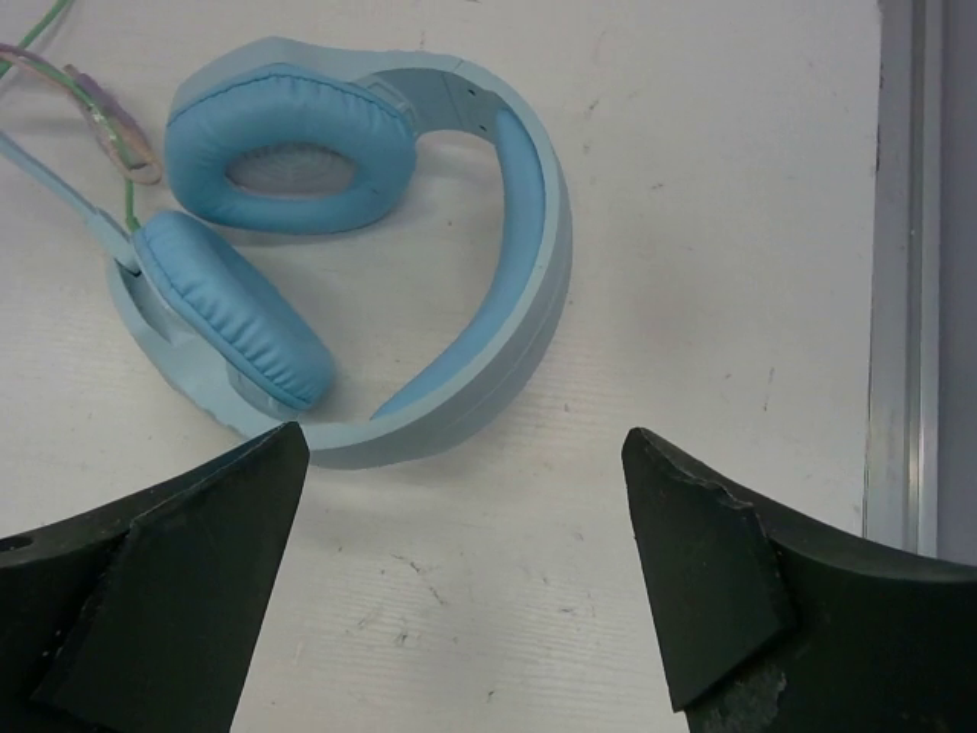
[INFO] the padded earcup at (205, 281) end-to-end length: 10.0 cm
